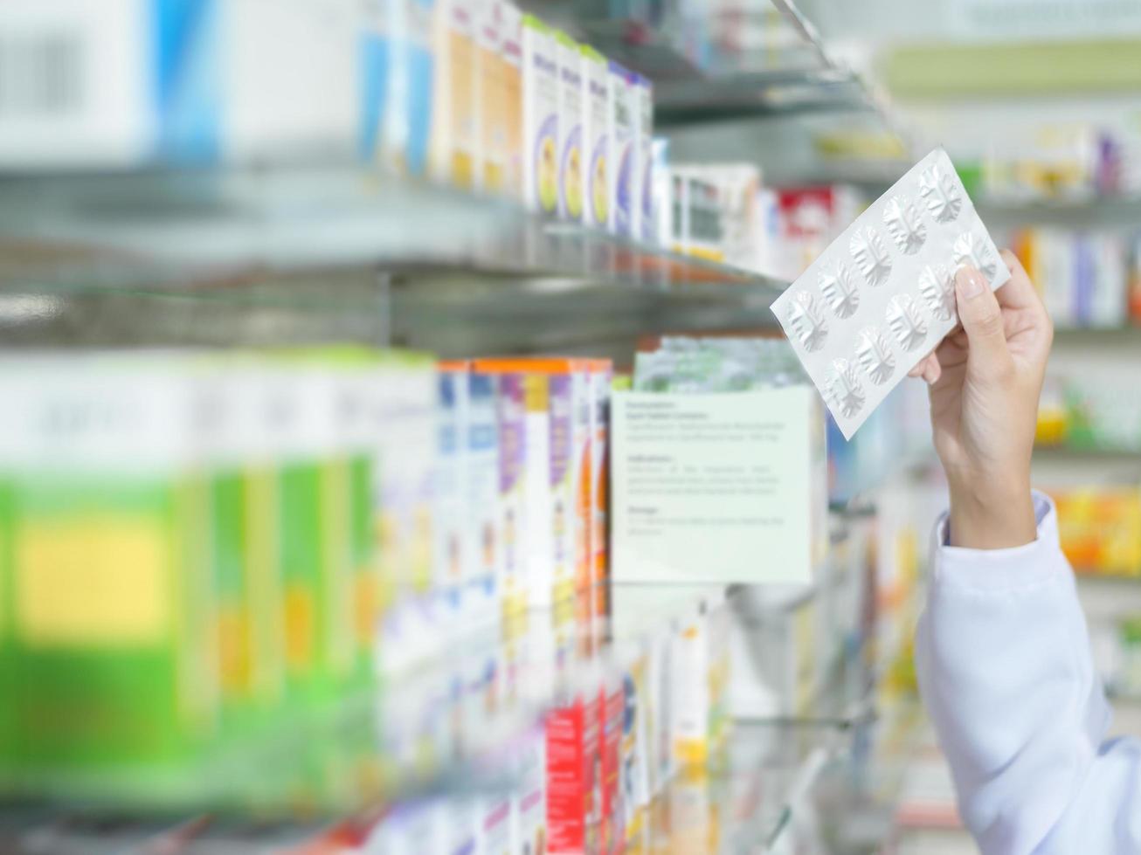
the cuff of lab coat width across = 8 cm.
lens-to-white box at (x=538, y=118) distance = 123 cm.
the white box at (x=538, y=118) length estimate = 11 cm.
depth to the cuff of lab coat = 136 cm.
